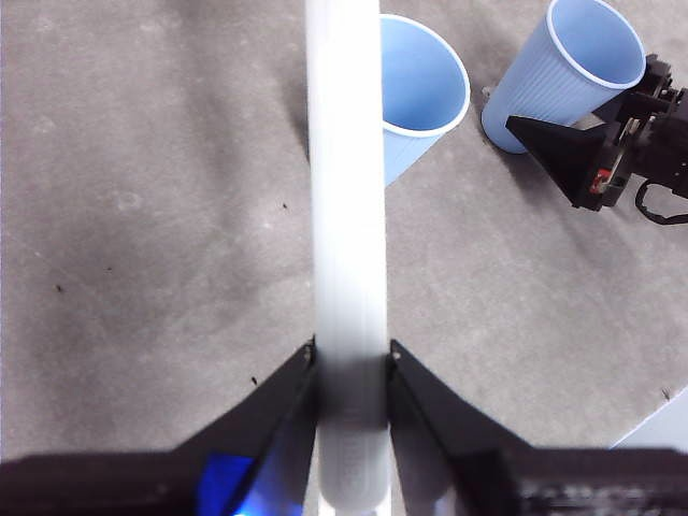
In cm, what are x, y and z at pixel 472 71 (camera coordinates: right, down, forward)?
(11.1, -17.2, 45.0)

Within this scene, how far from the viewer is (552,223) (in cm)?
41.1

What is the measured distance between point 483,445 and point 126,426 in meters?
0.243

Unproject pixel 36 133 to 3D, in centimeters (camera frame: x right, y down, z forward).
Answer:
(-19.9, -7.9, 30.9)

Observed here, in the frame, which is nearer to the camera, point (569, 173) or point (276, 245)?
point (276, 245)

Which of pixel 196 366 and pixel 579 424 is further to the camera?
pixel 579 424

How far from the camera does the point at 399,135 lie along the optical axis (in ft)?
0.857

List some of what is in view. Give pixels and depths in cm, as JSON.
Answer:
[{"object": "cup brush", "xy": [347, 214], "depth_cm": 11.5}]

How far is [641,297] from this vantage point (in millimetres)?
412

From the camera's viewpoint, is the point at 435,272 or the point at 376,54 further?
the point at 435,272

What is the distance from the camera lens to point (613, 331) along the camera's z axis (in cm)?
38.9

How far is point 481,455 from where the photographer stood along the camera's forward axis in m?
0.065

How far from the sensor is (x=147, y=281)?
0.296m

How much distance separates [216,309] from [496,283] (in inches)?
8.13

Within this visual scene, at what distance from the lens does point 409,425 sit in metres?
0.101

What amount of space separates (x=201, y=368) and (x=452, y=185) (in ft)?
0.772

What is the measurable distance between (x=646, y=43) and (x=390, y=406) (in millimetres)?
607

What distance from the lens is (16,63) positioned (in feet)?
1.056
